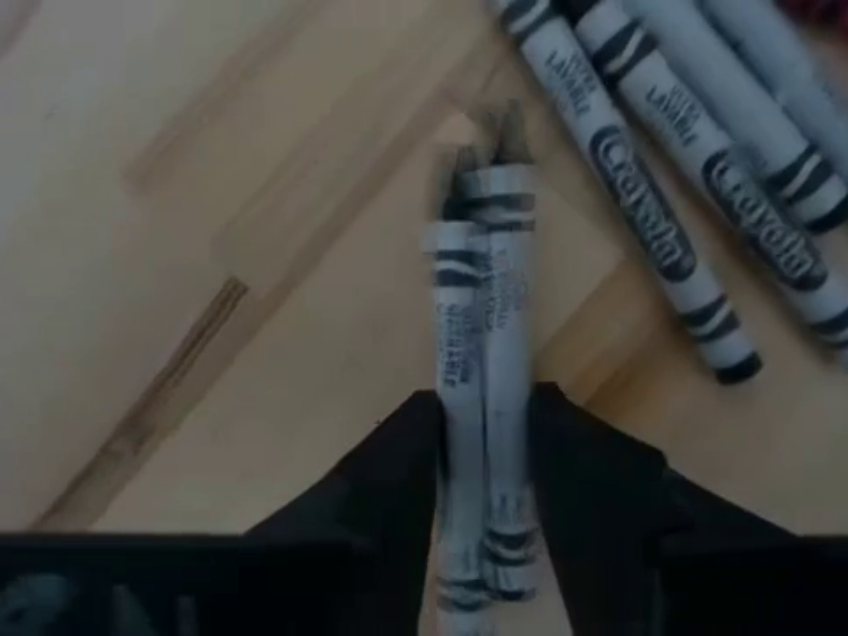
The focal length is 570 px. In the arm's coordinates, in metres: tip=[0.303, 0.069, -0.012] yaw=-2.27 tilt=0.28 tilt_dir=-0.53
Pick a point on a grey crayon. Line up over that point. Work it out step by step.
Grey crayon: pixel (792, 166)
Going straight down, the gripper lands at: (492, 423)
Gap right in the image: about 0.048 m
Gap up in the image: about 0.046 m
Image right, in the arm's axes = (cos(yaw), sin(yaw)) = (cos(-2.27), sin(-2.27)) = (-0.644, -0.765)
Image up, in the arm's axes = (-sin(yaw), cos(yaw)) = (0.765, -0.644)
Move = gap right * image right + gap up * image up = 0.048 * (-0.644, -0.765) + 0.046 * (0.765, -0.644) = (0.004, -0.066) m
Target = tip + move = (0.303, 0.069) + (0.004, -0.066) = (0.307, 0.003) m
Length of the move = sqrt(0.004^2 + (-0.066)^2) = 0.066 m
Lined up already (within 0.02 m)? 0.066 >= 0.02, so no
